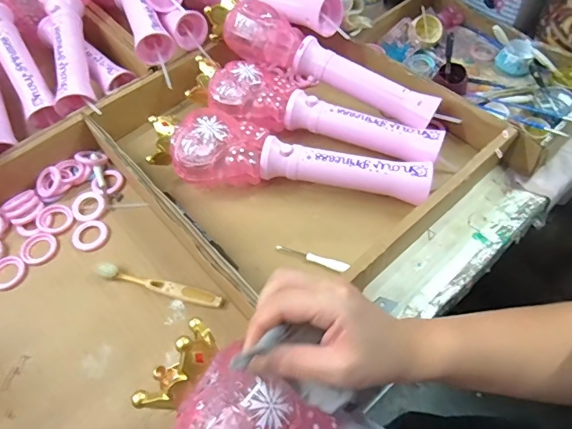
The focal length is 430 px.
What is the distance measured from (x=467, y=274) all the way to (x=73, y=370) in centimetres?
39.3

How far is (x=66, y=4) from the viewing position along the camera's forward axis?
0.581 meters

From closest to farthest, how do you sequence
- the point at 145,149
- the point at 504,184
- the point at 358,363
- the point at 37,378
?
the point at 358,363
the point at 37,378
the point at 504,184
the point at 145,149

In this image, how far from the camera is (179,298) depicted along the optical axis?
43.0 centimetres

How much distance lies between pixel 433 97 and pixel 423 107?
0.053ft

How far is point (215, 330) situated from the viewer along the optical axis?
41.2cm

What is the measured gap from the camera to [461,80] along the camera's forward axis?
1.822 feet

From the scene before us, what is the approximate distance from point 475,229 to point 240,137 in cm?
27.5

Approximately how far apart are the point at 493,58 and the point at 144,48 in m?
0.481

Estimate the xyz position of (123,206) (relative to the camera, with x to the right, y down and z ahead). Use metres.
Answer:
(-0.189, -0.010, 0.500)

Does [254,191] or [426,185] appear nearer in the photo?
[426,185]

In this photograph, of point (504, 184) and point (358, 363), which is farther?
point (504, 184)

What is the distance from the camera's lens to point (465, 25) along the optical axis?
2.108 feet

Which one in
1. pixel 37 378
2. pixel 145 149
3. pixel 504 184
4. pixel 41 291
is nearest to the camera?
pixel 37 378

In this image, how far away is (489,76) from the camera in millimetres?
593

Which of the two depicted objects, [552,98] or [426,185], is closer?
[426,185]

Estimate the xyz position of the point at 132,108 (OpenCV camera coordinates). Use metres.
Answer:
(-0.196, -0.137, 0.550)

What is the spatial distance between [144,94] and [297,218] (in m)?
0.263

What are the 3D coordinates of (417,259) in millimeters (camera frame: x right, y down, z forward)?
(139, 47, 453)

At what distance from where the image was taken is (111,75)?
0.563 m

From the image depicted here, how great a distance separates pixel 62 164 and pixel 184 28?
9.34 inches

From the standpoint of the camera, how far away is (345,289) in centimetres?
27.9

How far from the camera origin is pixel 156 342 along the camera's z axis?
41.1cm
